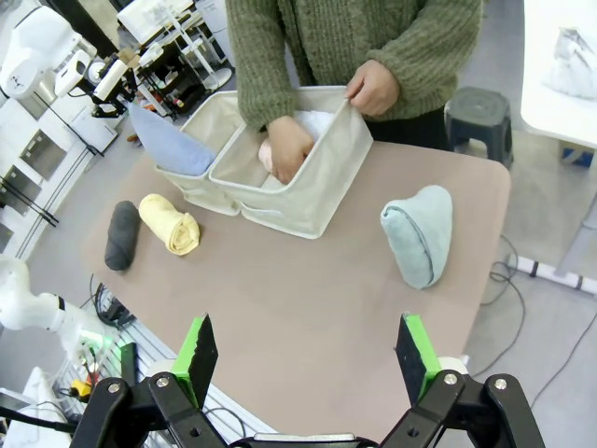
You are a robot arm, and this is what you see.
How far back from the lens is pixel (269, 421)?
approximately 0.50 m
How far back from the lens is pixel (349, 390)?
approximately 0.48 m
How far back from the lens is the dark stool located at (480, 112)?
approximately 1.25 m
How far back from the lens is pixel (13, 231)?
approximately 3.12 m
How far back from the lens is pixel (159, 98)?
approximately 3.03 m
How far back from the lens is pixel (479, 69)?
approximately 1.94 m
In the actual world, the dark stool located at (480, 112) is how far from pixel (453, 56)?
approximately 0.92 m
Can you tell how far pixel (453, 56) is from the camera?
approximately 0.51 m
